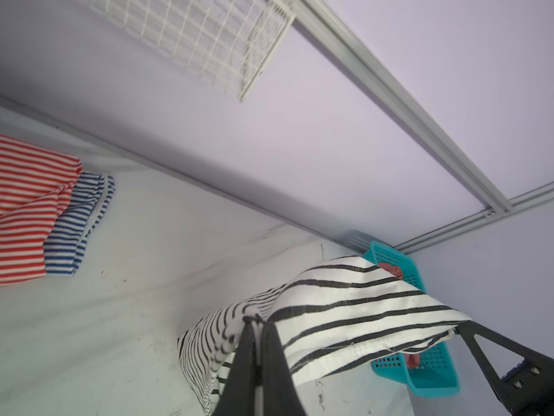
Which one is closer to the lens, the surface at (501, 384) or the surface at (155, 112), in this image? surface at (501, 384)
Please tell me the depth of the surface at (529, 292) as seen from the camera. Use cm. 62.3
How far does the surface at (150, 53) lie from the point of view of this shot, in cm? 34.2
